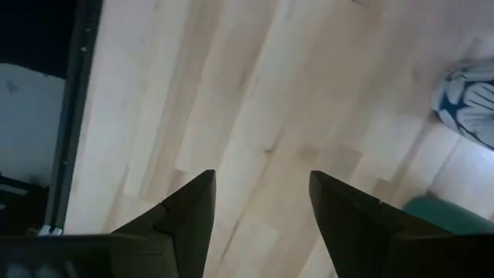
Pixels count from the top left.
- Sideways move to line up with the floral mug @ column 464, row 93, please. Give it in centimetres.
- Right by 16.4 cm
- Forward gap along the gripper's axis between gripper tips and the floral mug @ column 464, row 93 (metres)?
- 0.104 m
